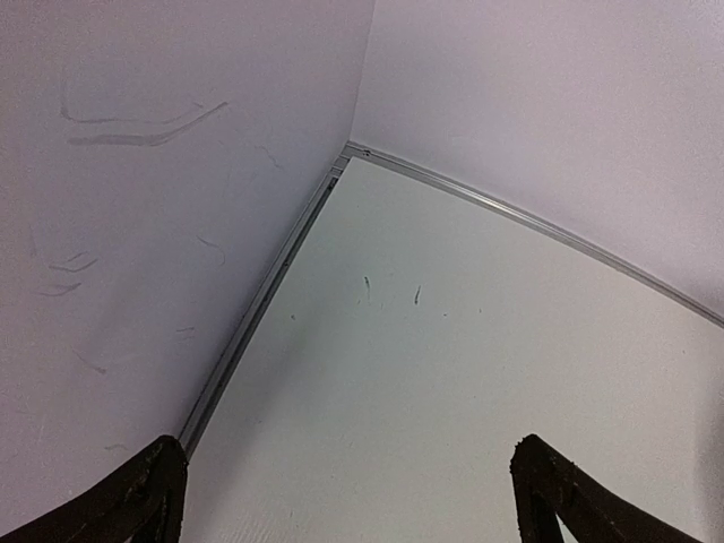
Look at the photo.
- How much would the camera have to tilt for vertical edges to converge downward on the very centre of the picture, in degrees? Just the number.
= 33
